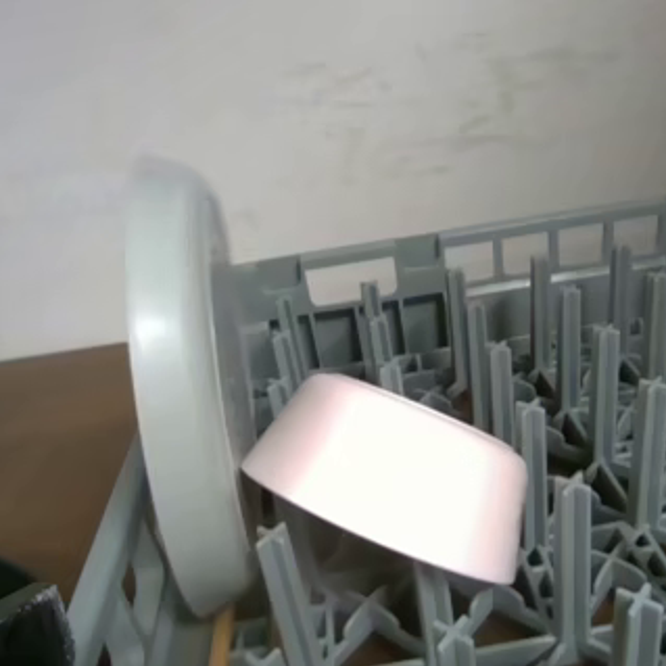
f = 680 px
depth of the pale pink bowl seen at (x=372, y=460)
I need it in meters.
0.236 m
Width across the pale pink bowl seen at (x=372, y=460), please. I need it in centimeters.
5.2 cm
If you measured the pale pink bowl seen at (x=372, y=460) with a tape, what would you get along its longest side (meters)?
0.100 m
